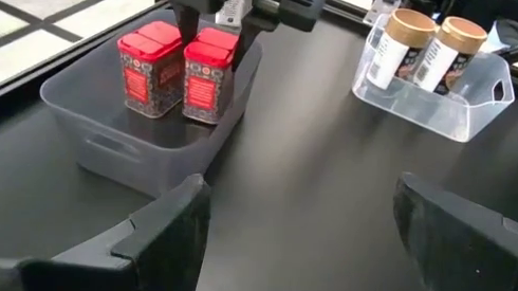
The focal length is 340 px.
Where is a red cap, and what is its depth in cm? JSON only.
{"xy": [201, 53], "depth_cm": 32.9}
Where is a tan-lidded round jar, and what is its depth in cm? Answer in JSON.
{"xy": [410, 26], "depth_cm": 42.7}
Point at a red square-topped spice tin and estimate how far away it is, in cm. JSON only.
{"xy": [152, 49], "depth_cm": 33.7}
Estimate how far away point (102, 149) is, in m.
0.284
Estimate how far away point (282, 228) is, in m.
0.329
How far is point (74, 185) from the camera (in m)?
0.318
